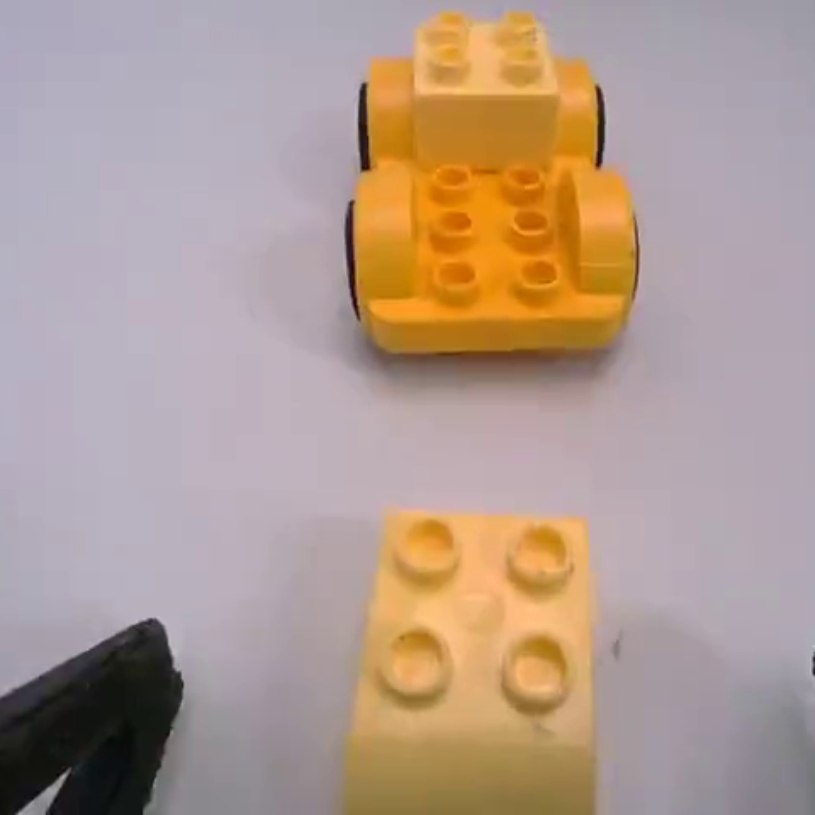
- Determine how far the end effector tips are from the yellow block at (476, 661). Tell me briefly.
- Approximately 9 millimetres.
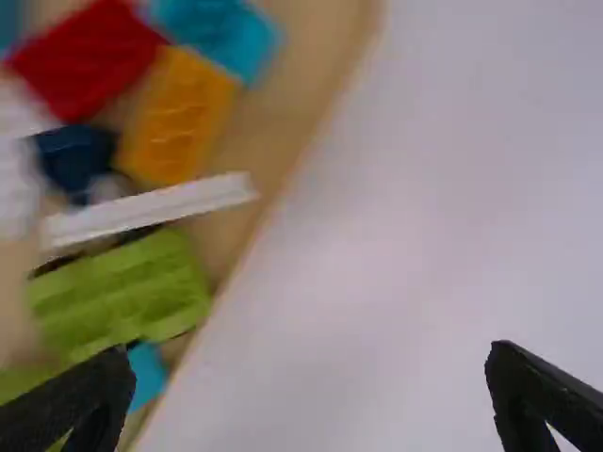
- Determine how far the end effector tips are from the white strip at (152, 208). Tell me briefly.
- Approximately 118 millimetres.
